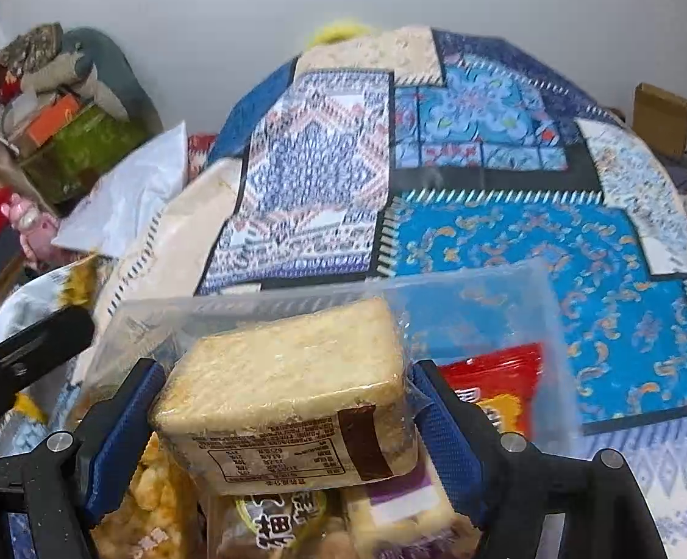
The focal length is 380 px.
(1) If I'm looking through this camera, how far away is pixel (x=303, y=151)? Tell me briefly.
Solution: Pixel (x=303, y=151) appears at a camera distance of 40.7 centimetres.
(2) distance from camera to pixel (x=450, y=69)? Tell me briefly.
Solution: Pixel (x=450, y=69) sits 40.8 centimetres from the camera.
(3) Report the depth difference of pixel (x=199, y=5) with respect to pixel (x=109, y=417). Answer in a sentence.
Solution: Measured from the camera, pixel (x=199, y=5) sits behind pixel (x=109, y=417) by 95.6 centimetres.
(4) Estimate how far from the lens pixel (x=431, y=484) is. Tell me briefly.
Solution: The depth at pixel (x=431, y=484) is 11.1 centimetres.
